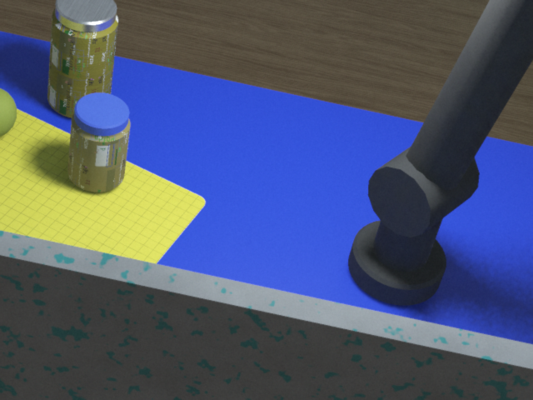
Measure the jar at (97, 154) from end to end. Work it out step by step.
True size ≈ 11.6 cm
Edge pixels: (93, 191), (104, 93)
Apparent size = √((104 − 93)² + (191 − 93)²) = 99 px
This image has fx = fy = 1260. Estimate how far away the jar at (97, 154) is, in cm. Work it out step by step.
Depth = focal length × true size / apparent size = 1260 × 11.6 / 99 = 147.6 cm
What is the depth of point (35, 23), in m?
3.11
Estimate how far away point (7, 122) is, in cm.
150.0
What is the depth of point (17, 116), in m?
1.56
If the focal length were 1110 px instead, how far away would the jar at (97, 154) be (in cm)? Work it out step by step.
Depth = focal length × true size / apparent size = 1110 × 11.6 / 99 = 130.1 cm
